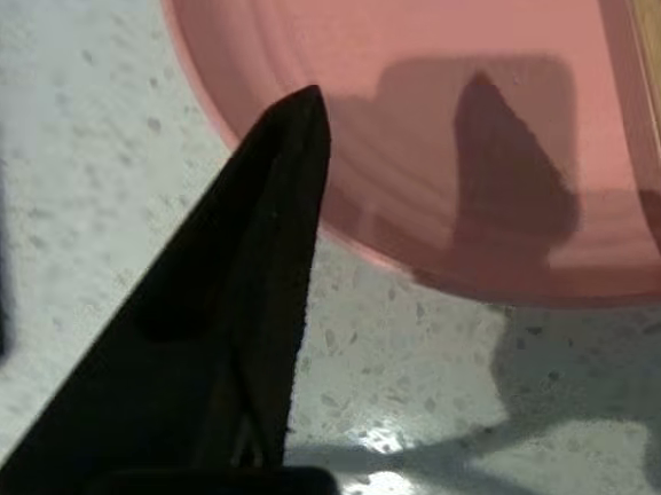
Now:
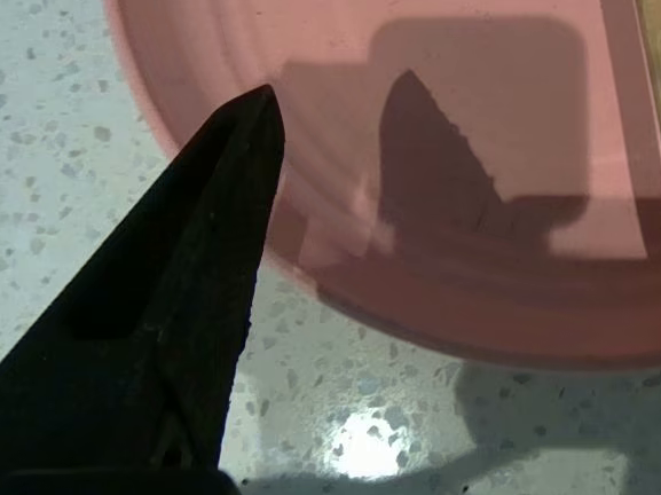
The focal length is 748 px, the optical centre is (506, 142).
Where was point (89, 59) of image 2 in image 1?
[140, 59]
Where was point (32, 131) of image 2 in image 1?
[90, 124]
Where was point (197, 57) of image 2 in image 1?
[244, 60]
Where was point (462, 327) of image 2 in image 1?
[482, 277]
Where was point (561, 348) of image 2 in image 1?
[570, 293]
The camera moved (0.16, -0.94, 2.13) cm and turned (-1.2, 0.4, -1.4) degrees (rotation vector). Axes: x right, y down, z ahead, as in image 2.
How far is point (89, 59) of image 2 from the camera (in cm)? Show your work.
Match in image 1: (140, 59)
Lens distortion: small
Corrected for the turn = (140, 59) rotated by (1.2, -0.4, 1.4) degrees = (135, 34)
Disparity in x = 135 - 89 = 46 px
Pixels from centre = 135 - 506 = -371 px
Depth = (focal length × move right - pixels from centre × move ahead) / disparity = (748 × 0.16 - (-371) × 2.13) / 46 = (119.68 - (-790.23)) / 46 = 909.91 / 46 = 19.8 cm
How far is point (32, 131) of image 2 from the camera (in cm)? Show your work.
Match in image 1: (90, 124)
Lens distortion: small
Corrected for the turn = (90, 124) rotated by (1.2, -0.4, 1.4) degrees = (84, 98)
Disparity in x = 84 - 32 = 52 px
Pixels from centre = 84 - 506 = -422 px
Depth = (focal length × move right - pixels from centre × move ahead) / disparity = (748 × 0.16 - (-422) × 2.13) / 52 = (119.68 - (-898.86)) / 52 = 1018.54 / 52 = 19.6 cm
